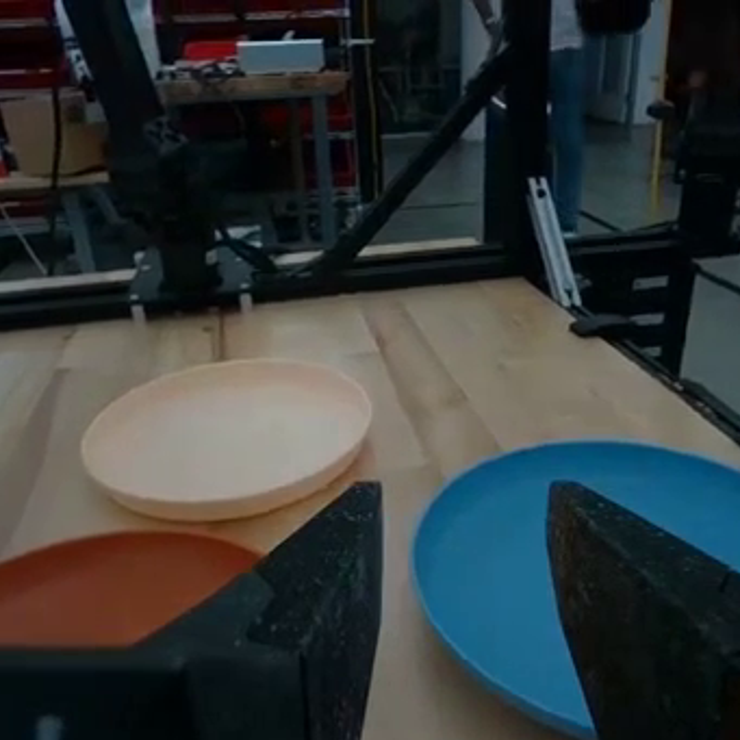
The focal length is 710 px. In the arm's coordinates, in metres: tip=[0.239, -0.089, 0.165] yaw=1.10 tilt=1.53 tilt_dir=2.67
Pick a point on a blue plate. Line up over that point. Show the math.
Blue plate: pixel (482, 576)
Where the gripper would land: below the picture
Gap right in the picture ~ 0.022 m
Gap up in the picture ~ 0.188 m
Picture right, in the arm's axes = (cos(yaw), sin(yaw)) = (cos(1.10), sin(1.10)) = (0.454, 0.891)
Picture up, in the arm's axes = (-sin(yaw), cos(yaw)) = (-0.891, 0.454)
Move = gap right * picture right + gap up * picture up = 0.022 * (0.454, 0.891) + 0.188 * (-0.891, 0.454) = (-0.158, 0.105) m
Goal = tip + move = (0.239, -0.089) + (-0.158, 0.105) = (0.081, 0.016) m
Distance to move = sqrt((-0.158)**2 + 0.105**2) = 0.190 m
Already lined up (within 0.02 m)? 0.190 >= 0.02, so no
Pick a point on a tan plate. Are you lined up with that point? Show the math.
Tan plate: pixel (226, 437)
Where the gripper would land: below the picture
Gap right in the picture ~ -0.141 m
Gap up in the picture ~ 0.345 m
Picture right, in the arm's axes = (cos(yaw), sin(yaw)) = (cos(1.10), sin(1.10)) = (0.454, 0.891)
Picture up, in the arm's axes = (-sin(yaw), cos(yaw)) = (-0.891, 0.454)
Move = gap right * picture right + gap up * picture up = -0.141 * (0.454, 0.891) + 0.345 * (-0.891, 0.454) = (-0.371, 0.031) m
Goal = tip + move = (0.239, -0.089) + (-0.371, 0.031) = (-0.132, -0.058) m
Distance to move = sqrt((-0.371)**2 + 0.031**2) = 0.372 m
Lined up (within 0.02 m)? 0.372 >= 0.02, so no
